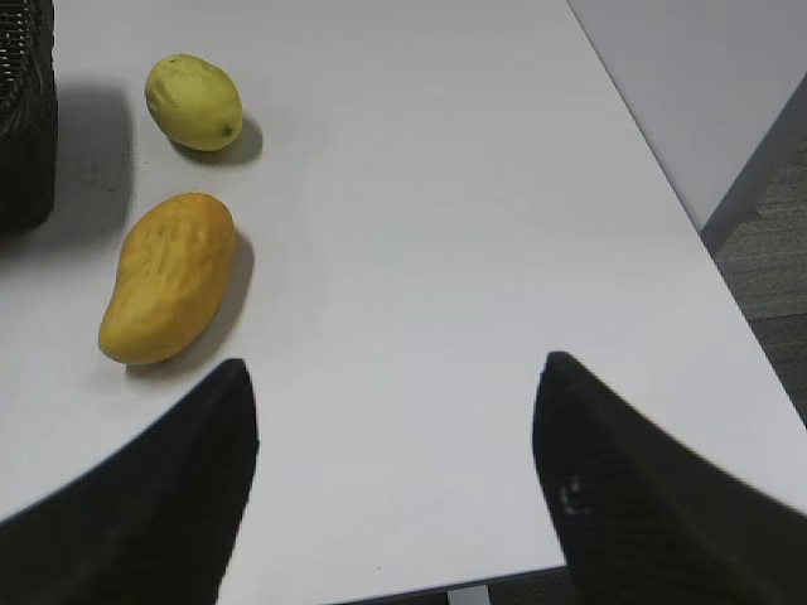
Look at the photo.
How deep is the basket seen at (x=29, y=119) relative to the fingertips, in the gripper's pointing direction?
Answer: 28.1 cm
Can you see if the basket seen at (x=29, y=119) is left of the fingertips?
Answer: yes
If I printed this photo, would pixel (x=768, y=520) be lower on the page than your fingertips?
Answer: yes
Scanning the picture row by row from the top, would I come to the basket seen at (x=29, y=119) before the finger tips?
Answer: yes
